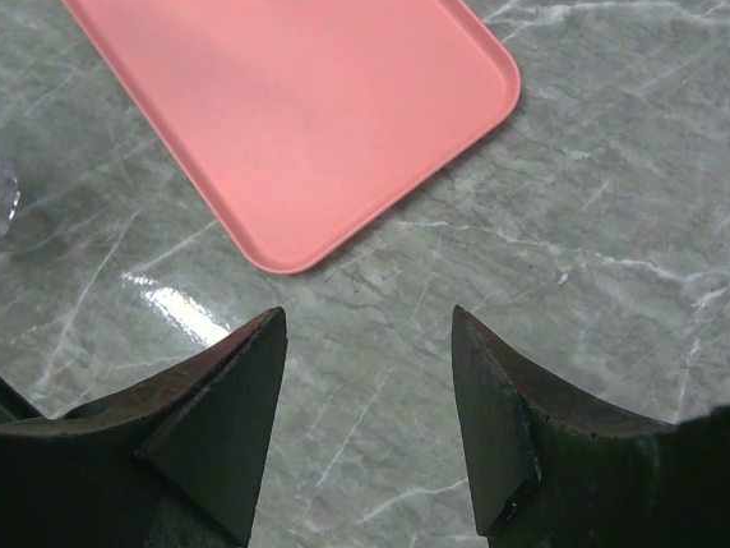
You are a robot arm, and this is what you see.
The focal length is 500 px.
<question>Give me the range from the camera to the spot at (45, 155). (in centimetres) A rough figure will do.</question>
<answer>37 centimetres</answer>
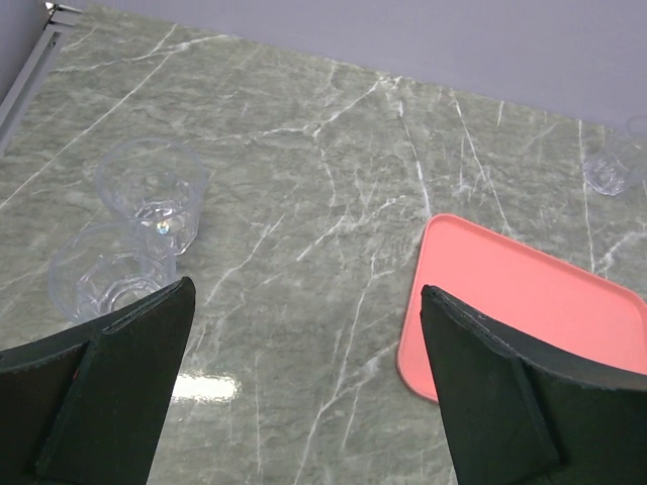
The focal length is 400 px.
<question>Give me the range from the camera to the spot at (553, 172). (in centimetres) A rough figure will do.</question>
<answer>59 centimetres</answer>
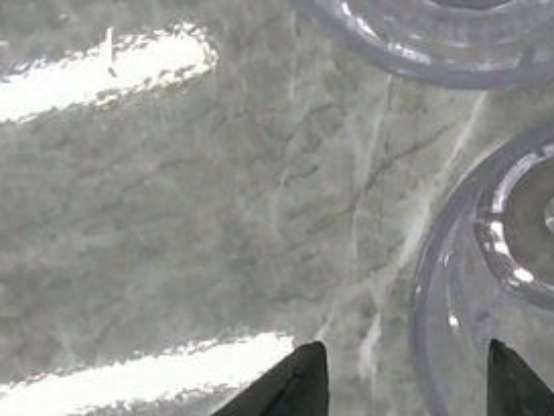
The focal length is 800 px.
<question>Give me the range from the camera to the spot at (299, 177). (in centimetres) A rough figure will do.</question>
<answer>24 centimetres</answer>
